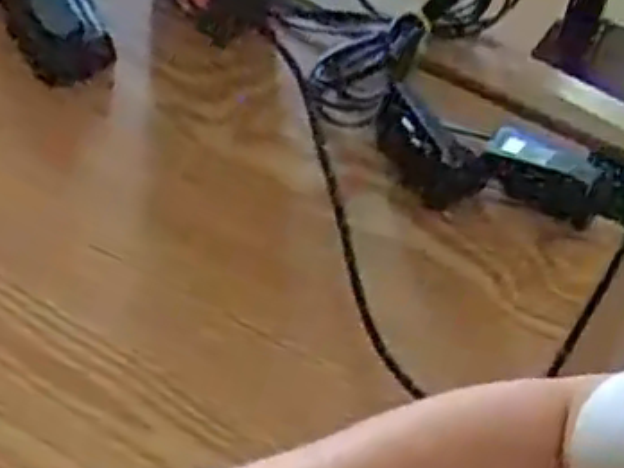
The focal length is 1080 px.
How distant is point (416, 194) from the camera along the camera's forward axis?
622mm

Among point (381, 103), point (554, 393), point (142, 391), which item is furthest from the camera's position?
point (381, 103)

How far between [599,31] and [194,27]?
638 millimetres

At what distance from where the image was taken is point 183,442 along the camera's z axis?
548mm

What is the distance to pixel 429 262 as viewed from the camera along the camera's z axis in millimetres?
604

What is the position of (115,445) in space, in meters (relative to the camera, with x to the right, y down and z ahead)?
(-0.096, 0.104, 0.545)

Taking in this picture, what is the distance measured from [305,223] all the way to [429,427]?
20.4 centimetres

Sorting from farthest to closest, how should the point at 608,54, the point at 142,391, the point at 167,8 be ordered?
1. the point at 608,54
2. the point at 167,8
3. the point at 142,391

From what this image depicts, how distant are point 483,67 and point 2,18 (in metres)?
0.310

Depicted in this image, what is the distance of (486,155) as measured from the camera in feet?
2.022

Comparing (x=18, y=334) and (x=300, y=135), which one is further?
(x=300, y=135)

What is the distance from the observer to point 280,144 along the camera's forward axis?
64.8 centimetres

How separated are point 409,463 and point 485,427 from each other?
0.128 feet

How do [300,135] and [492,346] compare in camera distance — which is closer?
[492,346]

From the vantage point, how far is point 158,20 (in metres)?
0.707

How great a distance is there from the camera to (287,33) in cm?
68.0

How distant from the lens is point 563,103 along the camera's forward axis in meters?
0.679

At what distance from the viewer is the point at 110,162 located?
2.123 feet

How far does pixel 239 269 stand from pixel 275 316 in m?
0.033

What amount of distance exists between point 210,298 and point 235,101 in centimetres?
13.5

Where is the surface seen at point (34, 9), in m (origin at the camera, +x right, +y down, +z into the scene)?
(-0.174, -0.142, 0.699)

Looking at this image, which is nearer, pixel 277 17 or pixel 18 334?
pixel 18 334

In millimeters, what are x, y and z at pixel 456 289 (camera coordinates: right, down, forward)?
(80, 31, 595)
